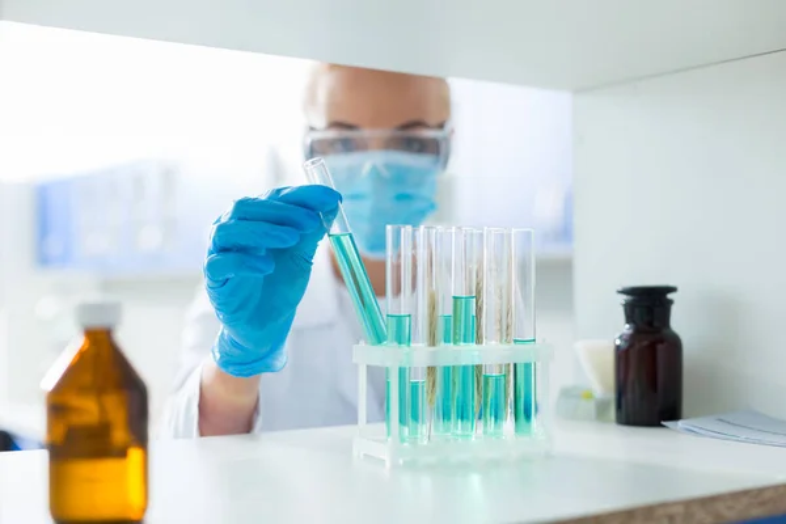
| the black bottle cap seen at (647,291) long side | 48 millimeters. |
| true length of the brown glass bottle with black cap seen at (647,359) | 113 millimeters. |
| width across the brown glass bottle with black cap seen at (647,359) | 54 millimeters. |
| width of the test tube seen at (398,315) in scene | 17 millimeters. |
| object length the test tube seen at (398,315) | 149 millimeters. |
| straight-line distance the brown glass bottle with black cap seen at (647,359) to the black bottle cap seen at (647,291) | 55 millimeters. |
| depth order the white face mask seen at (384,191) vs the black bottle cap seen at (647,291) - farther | The white face mask. |
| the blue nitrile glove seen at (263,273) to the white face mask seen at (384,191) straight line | 560 millimeters. |
